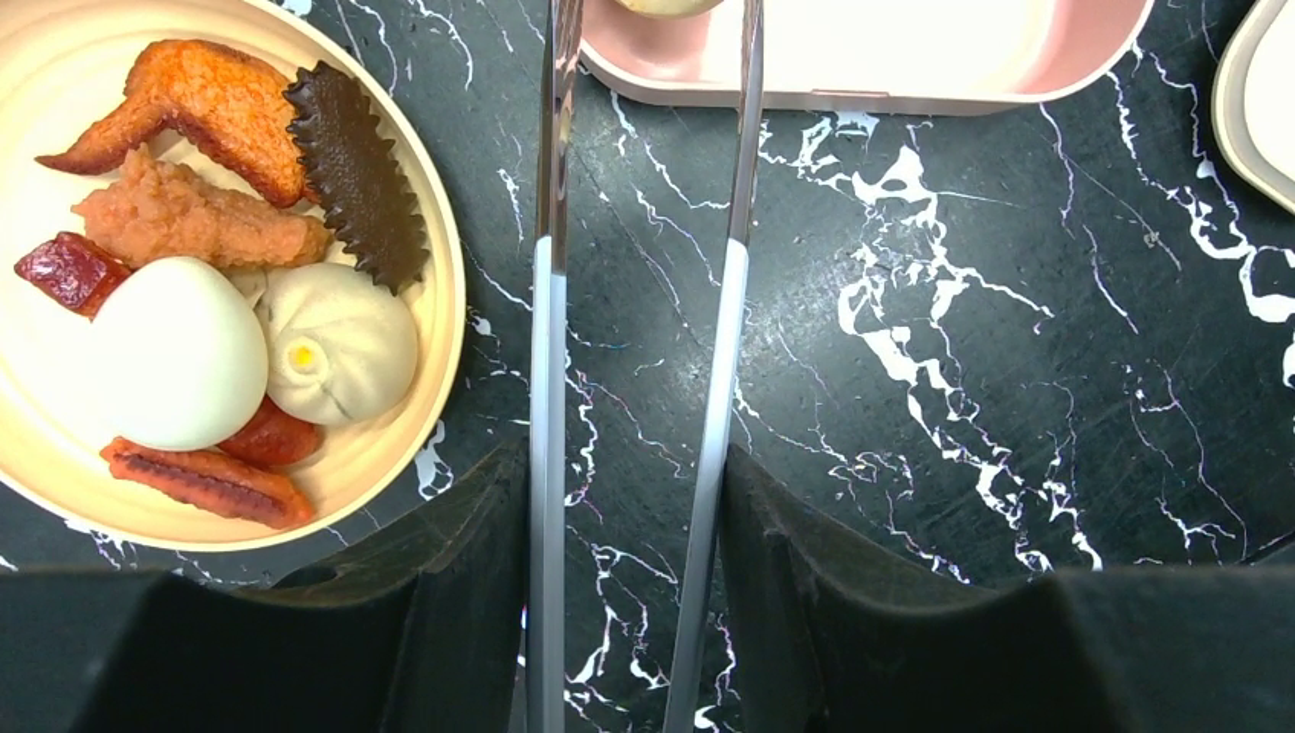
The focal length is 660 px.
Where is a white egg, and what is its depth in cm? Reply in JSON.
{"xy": [177, 365], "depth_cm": 19.0}
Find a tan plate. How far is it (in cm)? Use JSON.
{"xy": [74, 41], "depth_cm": 21.3}
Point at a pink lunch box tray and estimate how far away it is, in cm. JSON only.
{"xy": [910, 57], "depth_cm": 24.0}
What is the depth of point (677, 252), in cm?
25.8
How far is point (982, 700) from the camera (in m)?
0.043
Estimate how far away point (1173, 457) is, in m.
0.289
